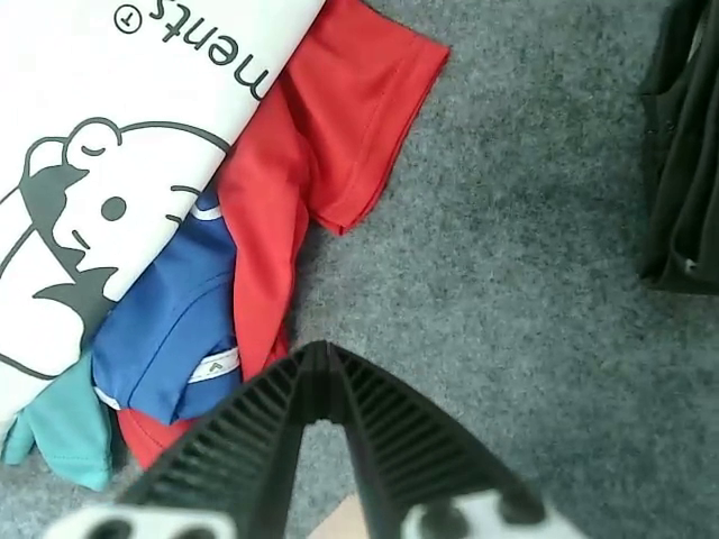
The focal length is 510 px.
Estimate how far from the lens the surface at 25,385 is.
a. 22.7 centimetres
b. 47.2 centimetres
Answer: a. 22.7 centimetres
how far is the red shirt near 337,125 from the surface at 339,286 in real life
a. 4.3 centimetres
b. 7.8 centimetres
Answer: b. 7.8 centimetres
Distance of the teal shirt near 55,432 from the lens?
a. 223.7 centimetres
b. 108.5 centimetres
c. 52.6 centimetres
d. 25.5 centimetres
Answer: d. 25.5 centimetres
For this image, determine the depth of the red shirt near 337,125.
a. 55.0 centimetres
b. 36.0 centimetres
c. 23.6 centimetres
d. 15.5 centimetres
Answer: c. 23.6 centimetres
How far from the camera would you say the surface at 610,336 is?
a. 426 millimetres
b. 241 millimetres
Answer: b. 241 millimetres
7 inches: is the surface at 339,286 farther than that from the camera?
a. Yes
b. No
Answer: a. Yes
